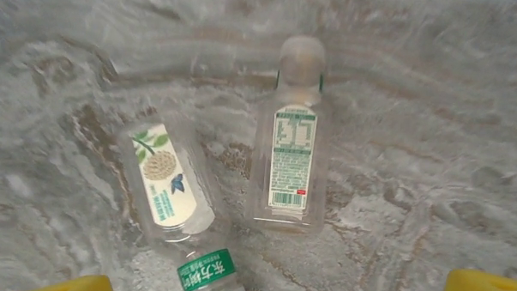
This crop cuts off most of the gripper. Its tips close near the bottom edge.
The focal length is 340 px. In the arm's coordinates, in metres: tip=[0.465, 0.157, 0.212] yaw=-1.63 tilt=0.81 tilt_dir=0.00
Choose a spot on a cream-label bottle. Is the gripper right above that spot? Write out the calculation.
Cream-label bottle: at (171, 200)
Spot straight below the gripper: (294, 290)
Error right in the picture ≈ -0.083 m
Error up in the picture ≈ 0.060 m
Picture right, in the arm's axes = (cos(yaw), sin(yaw)) = (cos(-1.63), sin(-1.63)) = (-0.059, -0.998)
Picture up, in the arm's axes = (-sin(yaw), cos(yaw)) = (0.998, -0.059)
Move = error right · picture right + error up · picture up = -0.083 · (-0.059, -0.998) + 0.060 · (0.998, -0.059) = (0.065, 0.079) m
Goal = tip + move = (0.465, 0.157) + (0.065, 0.079) = (0.530, 0.236) m
Distance to move = √(0.065² + 0.079²) = 0.102 m
Lined up (within 0.02 m)? 0.102 ≥ 0.02, so no
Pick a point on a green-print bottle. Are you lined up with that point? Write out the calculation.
Green-print bottle: at (292, 157)
Spot straight below the gripper: (294, 290)
Error right in the picture ≈ 0.003 m
Error up in the picture ≈ 0.088 m
Picture right, in the arm's axes = (cos(yaw), sin(yaw)) = (cos(-1.63), sin(-1.63)) = (-0.059, -0.998)
Picture up, in the arm's axes = (-sin(yaw), cos(yaw)) = (0.998, -0.059)
Move = error right · picture right + error up · picture up = 0.003 · (-0.059, -0.998) + 0.088 · (0.998, -0.059) = (0.088, -0.008) m
Goal = tip + move = (0.465, 0.157) + (0.088, -0.008) = (0.553, 0.149) m
Distance to move = √(0.088² + (-0.008)²) = 0.088 m
Lined up (within 0.02 m)? 0.088 ≥ 0.02, so no
